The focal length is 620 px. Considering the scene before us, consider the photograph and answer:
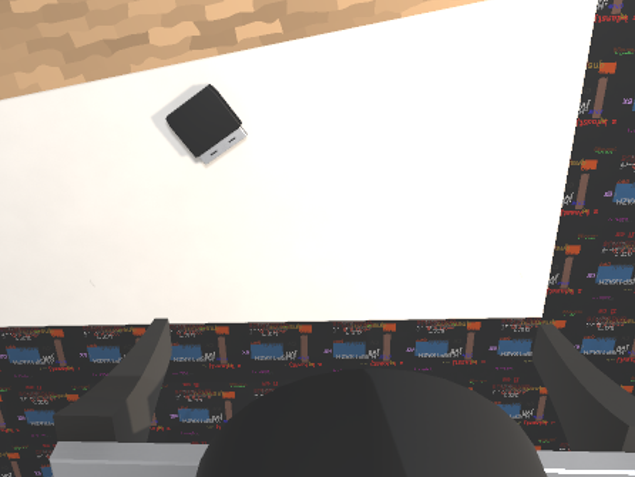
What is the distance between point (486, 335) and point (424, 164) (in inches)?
51.57

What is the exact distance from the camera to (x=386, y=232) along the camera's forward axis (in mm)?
431

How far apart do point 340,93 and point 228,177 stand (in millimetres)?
93

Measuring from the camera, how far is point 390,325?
5.278ft

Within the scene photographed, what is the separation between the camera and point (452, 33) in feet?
1.216

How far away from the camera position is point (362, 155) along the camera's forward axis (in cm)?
40.5

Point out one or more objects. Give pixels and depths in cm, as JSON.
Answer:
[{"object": "plug", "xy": [207, 124], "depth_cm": 38.4}]

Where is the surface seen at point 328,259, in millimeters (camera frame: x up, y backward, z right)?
(-15, -440, 8)

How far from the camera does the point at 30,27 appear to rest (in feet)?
1.189

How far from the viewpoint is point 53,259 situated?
43.6 centimetres

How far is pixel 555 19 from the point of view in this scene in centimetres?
36.8

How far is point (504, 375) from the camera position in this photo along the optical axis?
168.9cm

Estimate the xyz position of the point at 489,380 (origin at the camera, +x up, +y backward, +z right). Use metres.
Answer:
(-0.387, -1.697, 0.467)
